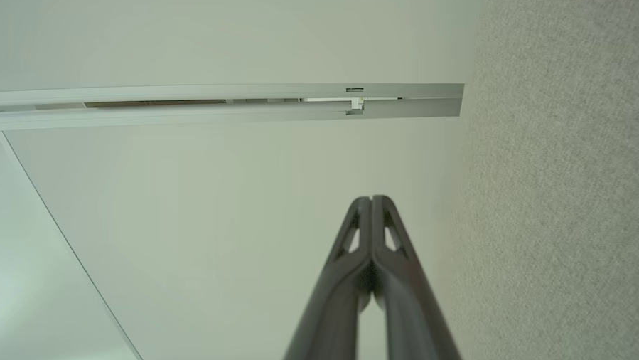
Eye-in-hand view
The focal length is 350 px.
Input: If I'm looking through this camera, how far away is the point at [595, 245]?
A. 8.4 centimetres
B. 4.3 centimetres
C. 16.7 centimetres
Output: C.
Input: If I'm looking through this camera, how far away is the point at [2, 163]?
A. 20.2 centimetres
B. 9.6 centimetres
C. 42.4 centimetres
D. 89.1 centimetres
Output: D.
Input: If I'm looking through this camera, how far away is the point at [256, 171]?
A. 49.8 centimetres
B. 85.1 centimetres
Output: B.
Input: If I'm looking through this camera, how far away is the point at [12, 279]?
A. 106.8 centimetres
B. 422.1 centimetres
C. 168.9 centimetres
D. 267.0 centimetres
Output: A.
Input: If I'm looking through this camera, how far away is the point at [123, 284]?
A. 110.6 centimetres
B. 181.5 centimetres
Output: A.
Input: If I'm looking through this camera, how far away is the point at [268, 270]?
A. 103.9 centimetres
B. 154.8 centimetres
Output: A.
